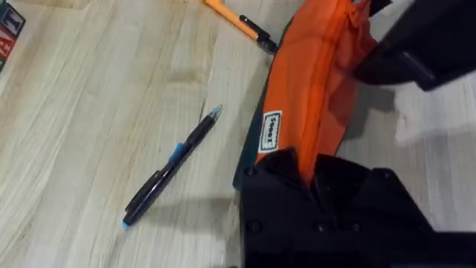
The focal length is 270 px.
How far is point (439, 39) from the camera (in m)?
0.148
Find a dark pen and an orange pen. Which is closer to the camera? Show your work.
Dark pen: pixel (172, 167), depth ≈ 26.1 cm
Orange pen: pixel (239, 18), depth ≈ 31.7 cm
Depths: 26.1 < 31.7
Closer to the camera: dark pen
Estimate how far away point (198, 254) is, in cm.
24.0
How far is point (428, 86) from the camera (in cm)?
16.6
